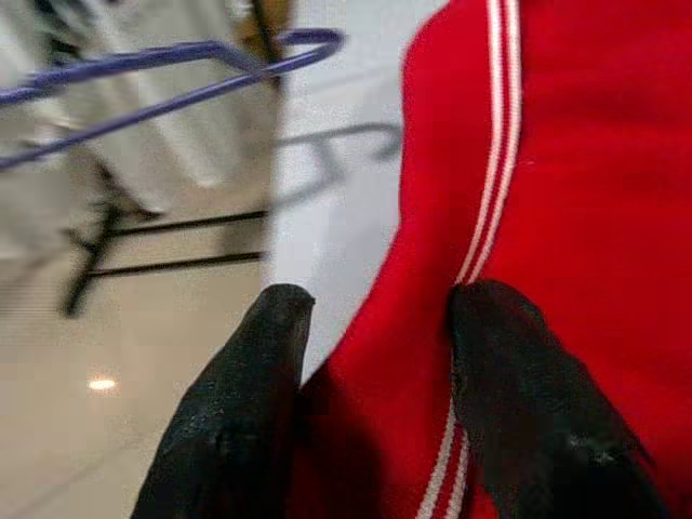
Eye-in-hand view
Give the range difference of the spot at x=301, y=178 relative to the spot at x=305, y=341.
11 cm
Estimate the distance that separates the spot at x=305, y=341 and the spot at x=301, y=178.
12 cm
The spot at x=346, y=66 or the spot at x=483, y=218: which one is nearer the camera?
the spot at x=483, y=218
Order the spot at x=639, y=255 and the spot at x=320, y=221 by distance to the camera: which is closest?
the spot at x=639, y=255
